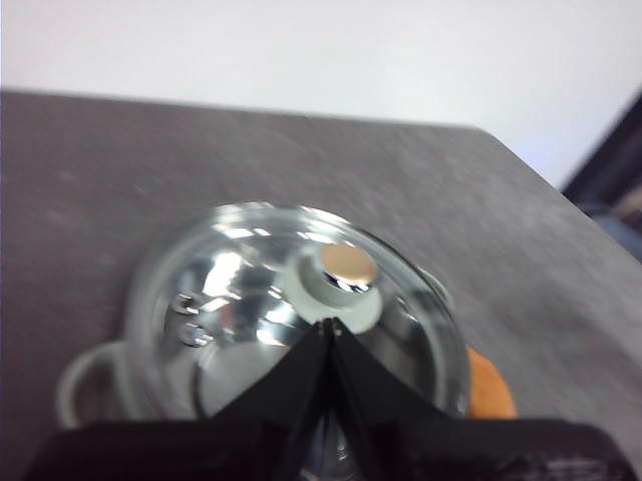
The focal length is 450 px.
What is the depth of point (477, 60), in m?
1.00
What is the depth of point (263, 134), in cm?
77.3
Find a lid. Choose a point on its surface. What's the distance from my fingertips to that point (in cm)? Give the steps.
Where the fingertips would meet: pixel (328, 333), depth ≈ 13.3 cm
Lid: pixel (231, 291), depth ≈ 38.1 cm
Forward = object depth − fingertip depth = 38.1 − 13.3 = 24.8 cm
Right of the fingertips ≈ -8.1 cm
Down from the fingertips ≈ 1.5 cm
Straight-line distance = √(forward² + right² + down²) = √(24.8² + (-8.1)² + 1.5²) = 26.1 cm
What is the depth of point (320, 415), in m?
0.11
